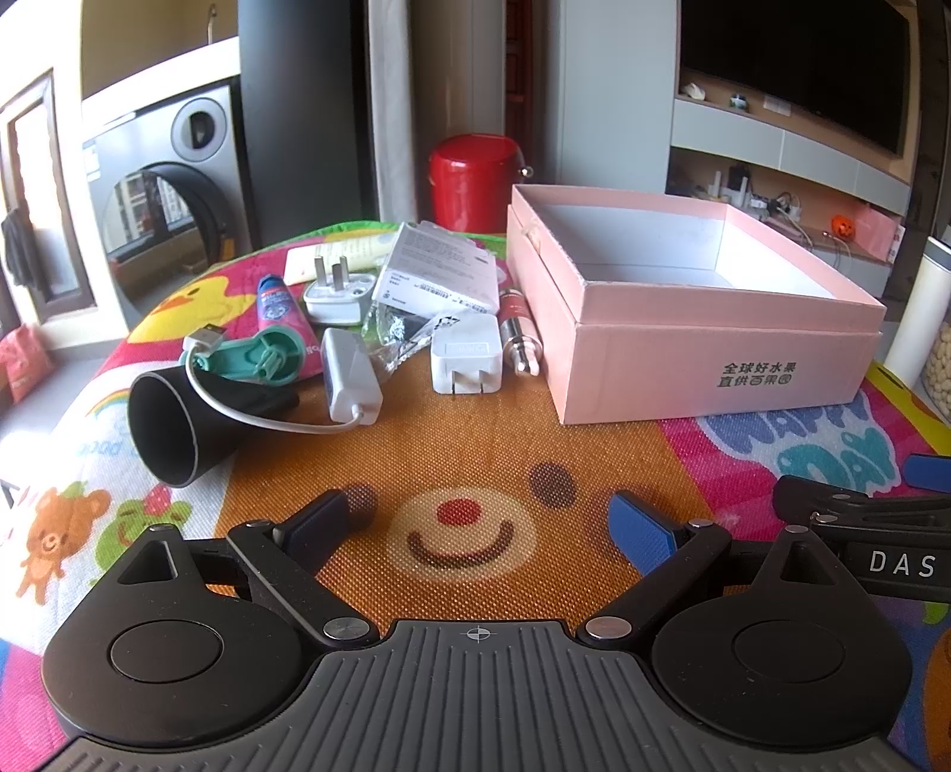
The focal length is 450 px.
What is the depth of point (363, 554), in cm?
14.2
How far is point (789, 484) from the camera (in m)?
0.139
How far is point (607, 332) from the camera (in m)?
0.171
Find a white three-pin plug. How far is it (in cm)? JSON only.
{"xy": [336, 294], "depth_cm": 26.1}
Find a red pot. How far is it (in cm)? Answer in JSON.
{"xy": [473, 182], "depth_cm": 102.8}
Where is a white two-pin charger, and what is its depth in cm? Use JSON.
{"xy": [467, 357], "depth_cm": 20.2}
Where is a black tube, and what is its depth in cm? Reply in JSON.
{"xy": [170, 425], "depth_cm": 15.6}
